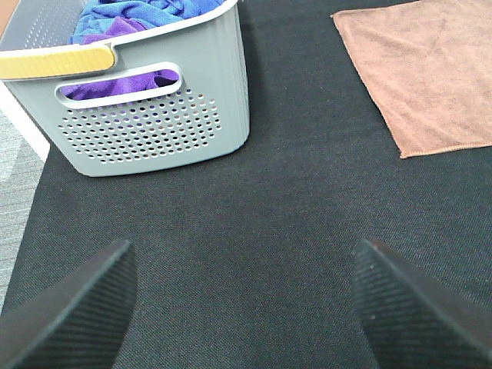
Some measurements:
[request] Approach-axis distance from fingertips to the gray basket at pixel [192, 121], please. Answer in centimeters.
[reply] around 30 cm
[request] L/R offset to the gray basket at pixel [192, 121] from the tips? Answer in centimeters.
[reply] left by 5 cm
